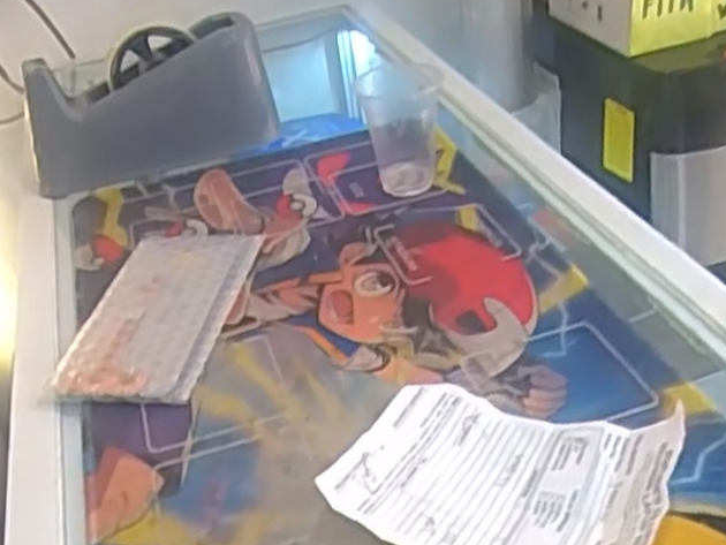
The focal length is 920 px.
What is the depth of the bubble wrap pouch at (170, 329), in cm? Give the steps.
Endpoints: (50, 393), (264, 237)
True size ≈ 16.4 cm
Apparent size = √((264 - 50)² + (393 - 237)²) = 265 px
Distance from the camera = focal length × true size / apparent size = 920 × 16.4 / 265 = 56.9 cm
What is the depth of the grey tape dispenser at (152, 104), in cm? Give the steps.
Endpoints: (29, 133), (265, 73)
True size ≈ 20.4 cm
Apparent size = √((265 - 29)² + (133 - 73)²) = 244 px
Distance from the camera = focal length × true size / apparent size = 920 × 20.4 / 244 = 76.9 cm
